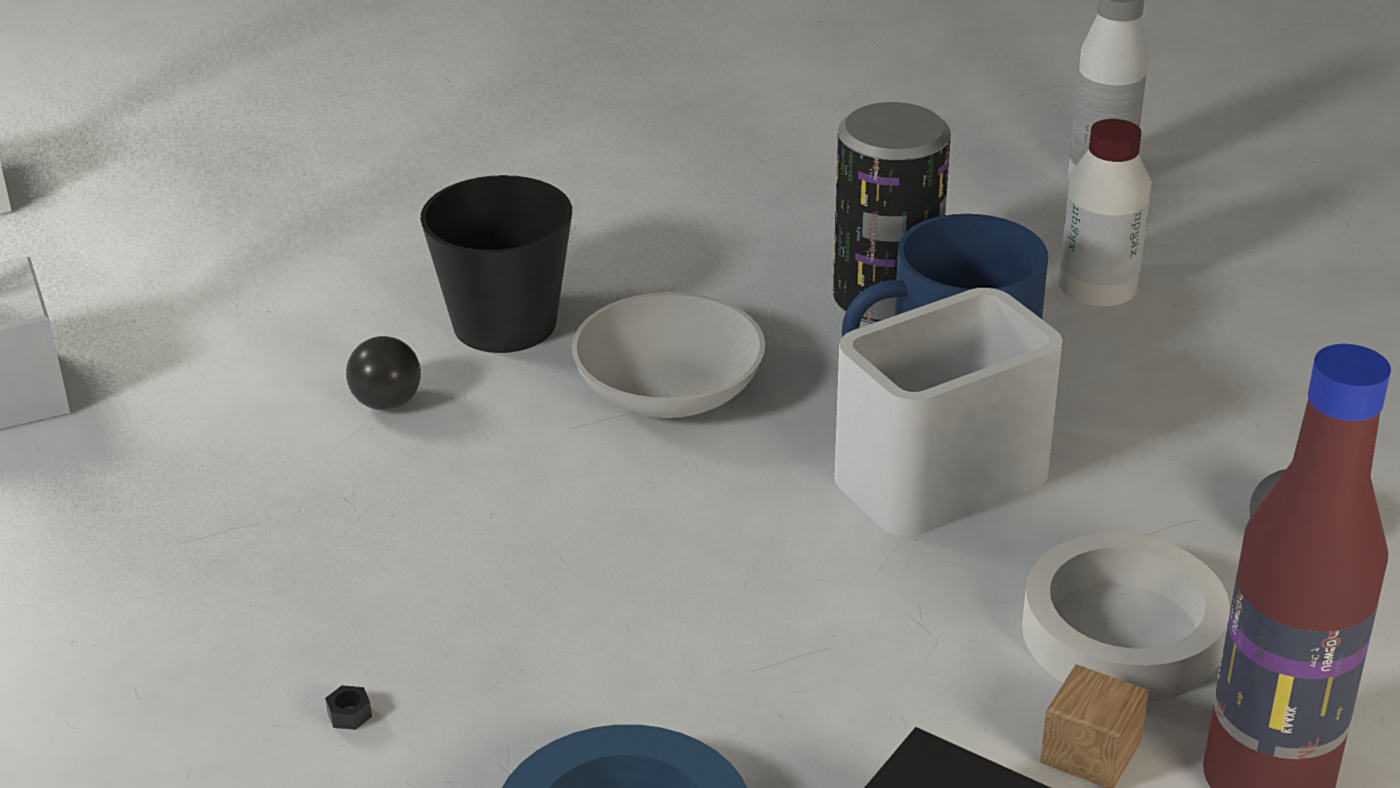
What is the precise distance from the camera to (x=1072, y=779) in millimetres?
990

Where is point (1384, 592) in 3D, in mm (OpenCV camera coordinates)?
(351, 102, 1095)

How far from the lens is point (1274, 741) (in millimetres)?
940

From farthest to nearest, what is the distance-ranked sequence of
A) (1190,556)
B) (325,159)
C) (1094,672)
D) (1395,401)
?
(325,159) > (1395,401) > (1190,556) > (1094,672)

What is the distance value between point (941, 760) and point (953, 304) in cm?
30.7

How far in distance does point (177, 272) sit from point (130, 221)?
3.04 inches

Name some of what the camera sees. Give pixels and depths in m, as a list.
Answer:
- bottle (1305, 593): 0.890 m
- ball (383, 373): 1.204 m

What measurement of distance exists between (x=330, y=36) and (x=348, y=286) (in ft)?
1.18

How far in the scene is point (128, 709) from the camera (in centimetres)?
103.3

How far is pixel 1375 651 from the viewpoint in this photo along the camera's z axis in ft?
3.47

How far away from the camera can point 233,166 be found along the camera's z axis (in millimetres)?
1468

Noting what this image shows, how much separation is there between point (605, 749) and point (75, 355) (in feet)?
1.60

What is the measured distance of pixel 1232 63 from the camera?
1.58 meters

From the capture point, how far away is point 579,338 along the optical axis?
1.24 metres

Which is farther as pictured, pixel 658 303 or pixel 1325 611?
pixel 658 303

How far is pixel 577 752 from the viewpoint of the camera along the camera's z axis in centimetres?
97.3

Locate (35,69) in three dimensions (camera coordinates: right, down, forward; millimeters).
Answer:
(-495, -242, 1590)

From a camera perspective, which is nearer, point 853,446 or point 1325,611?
point 1325,611
